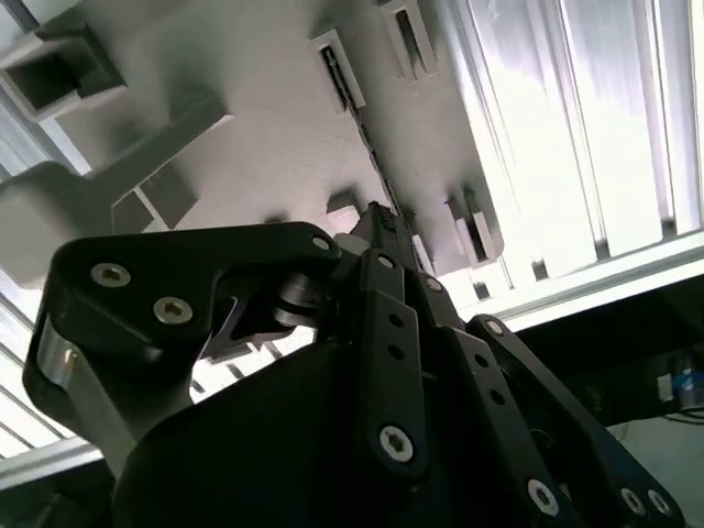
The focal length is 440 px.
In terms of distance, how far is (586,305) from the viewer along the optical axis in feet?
0.971

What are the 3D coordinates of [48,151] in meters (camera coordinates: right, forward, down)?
(-0.177, 0.253, -0.064)

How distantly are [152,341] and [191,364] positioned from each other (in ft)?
0.033

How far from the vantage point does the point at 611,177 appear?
0.248 metres

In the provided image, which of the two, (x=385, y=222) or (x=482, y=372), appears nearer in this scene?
(x=482, y=372)

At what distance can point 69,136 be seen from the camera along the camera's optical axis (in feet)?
0.793

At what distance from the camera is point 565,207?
25.9 cm

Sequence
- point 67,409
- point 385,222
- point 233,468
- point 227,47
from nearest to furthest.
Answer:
point 233,468, point 67,409, point 385,222, point 227,47

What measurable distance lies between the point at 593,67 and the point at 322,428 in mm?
231

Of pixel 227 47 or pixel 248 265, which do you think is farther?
pixel 227 47

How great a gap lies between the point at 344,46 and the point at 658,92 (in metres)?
0.164

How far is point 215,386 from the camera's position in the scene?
1.165 ft

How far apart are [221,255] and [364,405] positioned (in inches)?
1.81

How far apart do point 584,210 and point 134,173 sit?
24.2cm

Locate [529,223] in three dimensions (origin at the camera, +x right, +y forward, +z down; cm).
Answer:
(10.9, 26.6, -2.2)

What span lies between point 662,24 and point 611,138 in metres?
0.055

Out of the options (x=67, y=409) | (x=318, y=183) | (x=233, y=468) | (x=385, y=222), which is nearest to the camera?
(x=233, y=468)

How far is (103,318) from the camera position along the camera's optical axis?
0.230 feet

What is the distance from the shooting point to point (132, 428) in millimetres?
67

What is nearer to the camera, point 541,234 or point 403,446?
point 403,446

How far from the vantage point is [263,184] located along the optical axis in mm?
251

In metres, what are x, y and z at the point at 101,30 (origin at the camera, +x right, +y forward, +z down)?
(-0.123, 0.213, -0.114)

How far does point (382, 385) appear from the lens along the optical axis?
7.6 centimetres
